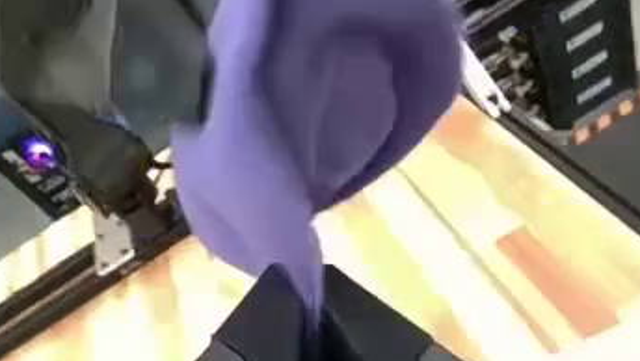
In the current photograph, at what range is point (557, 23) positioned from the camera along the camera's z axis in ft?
2.27

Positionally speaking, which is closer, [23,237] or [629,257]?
[629,257]

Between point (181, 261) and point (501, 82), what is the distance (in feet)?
1.41

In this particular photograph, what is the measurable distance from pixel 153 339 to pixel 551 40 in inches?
21.38

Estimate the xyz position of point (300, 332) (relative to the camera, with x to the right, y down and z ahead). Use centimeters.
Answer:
(-0.3, 2.0, 7.9)

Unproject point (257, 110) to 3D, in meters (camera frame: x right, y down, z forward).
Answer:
(-0.011, -0.012, 0.101)

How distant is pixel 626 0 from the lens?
704 millimetres

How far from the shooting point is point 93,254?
70.7cm

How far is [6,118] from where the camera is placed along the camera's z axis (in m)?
2.13

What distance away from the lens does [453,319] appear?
48.6 cm

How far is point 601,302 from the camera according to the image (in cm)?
44.9

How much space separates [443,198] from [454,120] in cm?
9.9

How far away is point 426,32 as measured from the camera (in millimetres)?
102

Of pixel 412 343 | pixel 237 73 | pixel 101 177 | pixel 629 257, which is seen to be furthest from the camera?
pixel 101 177

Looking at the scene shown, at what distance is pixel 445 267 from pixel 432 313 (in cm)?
4.4

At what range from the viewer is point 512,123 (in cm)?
59.0

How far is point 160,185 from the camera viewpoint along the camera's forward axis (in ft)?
2.36

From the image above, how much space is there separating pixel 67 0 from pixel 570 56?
2.223 feet

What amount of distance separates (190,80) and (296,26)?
0.04 metres

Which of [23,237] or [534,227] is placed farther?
[23,237]

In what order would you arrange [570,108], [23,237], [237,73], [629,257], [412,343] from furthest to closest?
[23,237], [570,108], [629,257], [237,73], [412,343]

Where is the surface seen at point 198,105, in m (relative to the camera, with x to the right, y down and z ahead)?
(-0.025, -0.015, 0.121)
